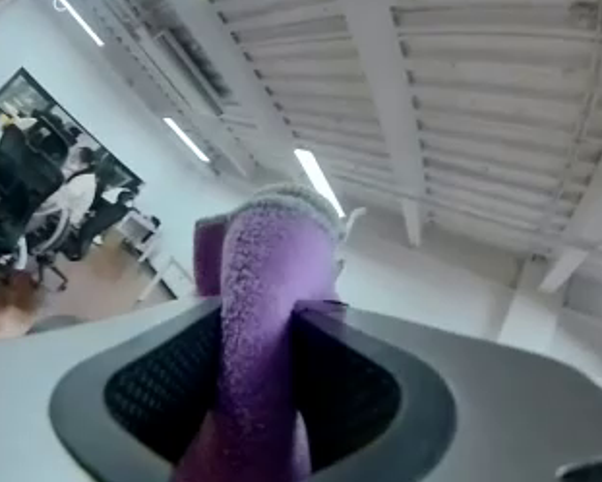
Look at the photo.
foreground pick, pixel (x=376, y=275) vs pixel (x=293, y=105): pixel (x=293, y=105)
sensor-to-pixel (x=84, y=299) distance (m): 2.6
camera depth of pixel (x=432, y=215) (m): 3.2
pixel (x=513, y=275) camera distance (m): 3.2
